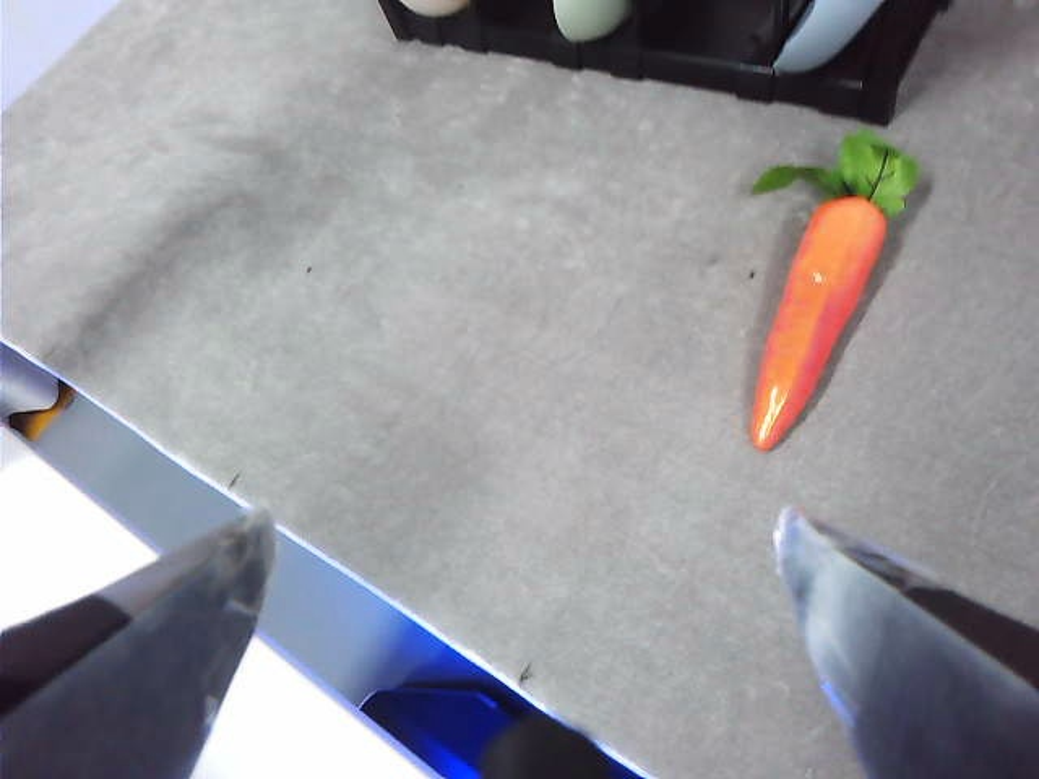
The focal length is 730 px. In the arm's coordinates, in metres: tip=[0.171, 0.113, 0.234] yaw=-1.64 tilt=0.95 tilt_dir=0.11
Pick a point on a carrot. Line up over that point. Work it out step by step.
Carrot: pixel (867, 187)
Where the gripper would land: (648, 714)
Offset right in the picture ≈ 0.138 m
Offset up in the picture ≈ 0.251 m
Picture right, in the arm's axes = (cos(yaw), sin(yaw)) = (cos(-1.64), sin(-1.64)) = (-0.069, -0.998)
Picture up, in the arm's axes = (-sin(yaw), cos(yaw)) = (0.998, -0.069)
Move = offset right · picture right + offset up · picture up = 0.138 · (-0.069, -0.998) + 0.251 · (0.998, -0.069) = (0.241, -0.155) m
New position = tip + move = (0.171, 0.113) + (0.241, -0.155) = (0.412, -0.042) m
Distance to move = √(0.241² + (-0.155)²) = 0.287 m
Lined up before the move (within 0.02 m)? 0.287 ≥ 0.02, so no
